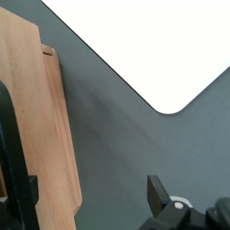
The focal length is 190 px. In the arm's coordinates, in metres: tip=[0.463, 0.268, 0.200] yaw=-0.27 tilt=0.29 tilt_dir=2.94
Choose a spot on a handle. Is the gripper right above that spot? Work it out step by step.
Handle: pixel (2, 139)
Going straight down, the gripper lands at: (129, 126)
Offset right in the picture ≈ -0.029 m
Offset up in the picture ≈ 0.048 m (as if seen from straight overhead; perspective puts the point's pixel below the landing spot)
Picture right, in the arm's axes = (cos(yaw), sin(yaw)) = (cos(-0.27), sin(-0.27)) = (0.964, -0.267)
Picture up, in the arm's axes = (-sin(yaw), cos(yaw)) = (0.267, 0.964)
Move = offset right * picture right + offset up * picture up = -0.029 * (0.964, -0.267) + 0.048 * (0.267, 0.964) = (-0.015, 0.054) m
Goal = tip + move = (0.463, 0.268) + (-0.015, 0.054) = (0.448, 0.322) m
Distance to move = sqrt((-0.015)^2 + 0.054^2) = 0.056 m
Lined up (within 0.02 m)? 0.056 >= 0.02, so no
